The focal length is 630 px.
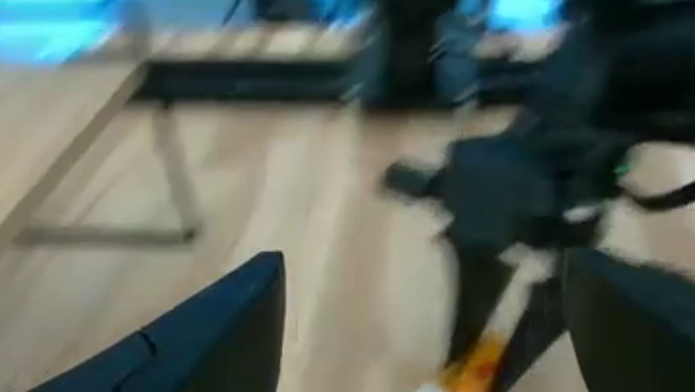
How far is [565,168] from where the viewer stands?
265 millimetres

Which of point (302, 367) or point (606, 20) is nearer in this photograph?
point (606, 20)

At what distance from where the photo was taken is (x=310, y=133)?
59.5 centimetres

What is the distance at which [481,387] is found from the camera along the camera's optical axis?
1.129 feet

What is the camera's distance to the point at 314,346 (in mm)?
397

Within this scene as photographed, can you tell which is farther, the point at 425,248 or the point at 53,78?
the point at 425,248

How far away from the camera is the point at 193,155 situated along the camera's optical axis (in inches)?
22.80

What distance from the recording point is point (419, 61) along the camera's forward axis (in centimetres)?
58.5

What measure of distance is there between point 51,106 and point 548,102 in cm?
26.8

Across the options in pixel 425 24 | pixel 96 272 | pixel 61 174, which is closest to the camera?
pixel 61 174

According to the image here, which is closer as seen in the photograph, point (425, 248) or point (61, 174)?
point (61, 174)

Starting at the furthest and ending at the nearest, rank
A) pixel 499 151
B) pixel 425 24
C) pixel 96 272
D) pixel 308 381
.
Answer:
pixel 425 24 → pixel 96 272 → pixel 308 381 → pixel 499 151

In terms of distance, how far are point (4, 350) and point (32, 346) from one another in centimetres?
1.8

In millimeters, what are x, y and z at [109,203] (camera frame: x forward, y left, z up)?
(531, 197, -6)

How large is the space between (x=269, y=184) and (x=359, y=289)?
14.6cm

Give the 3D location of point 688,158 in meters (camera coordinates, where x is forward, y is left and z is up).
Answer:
(0.517, -0.286, 0.031)

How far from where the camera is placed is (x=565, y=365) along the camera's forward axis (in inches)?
14.57

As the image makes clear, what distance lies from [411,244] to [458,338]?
0.126 metres

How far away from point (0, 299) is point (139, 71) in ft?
0.646

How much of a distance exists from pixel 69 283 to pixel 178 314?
1.376ft

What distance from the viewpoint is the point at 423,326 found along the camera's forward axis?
0.402 meters

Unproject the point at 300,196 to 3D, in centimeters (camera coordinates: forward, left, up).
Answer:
(51.8, 3.8, 0.0)

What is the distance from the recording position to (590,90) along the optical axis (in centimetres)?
28.9
